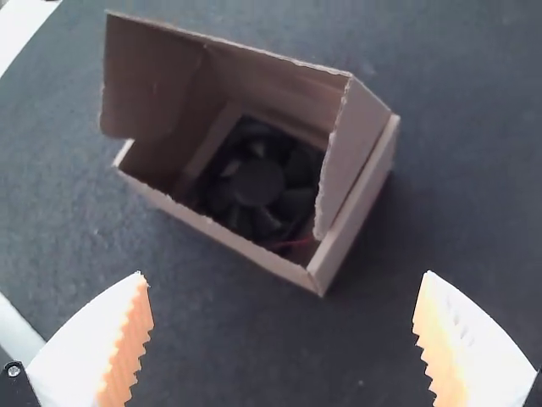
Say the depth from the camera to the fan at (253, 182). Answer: ~367 mm
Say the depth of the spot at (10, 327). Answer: ~396 mm
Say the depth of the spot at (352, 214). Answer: ~308 mm
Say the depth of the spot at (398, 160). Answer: ~397 mm
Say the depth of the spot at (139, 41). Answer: ~289 mm
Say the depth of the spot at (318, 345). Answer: ~354 mm
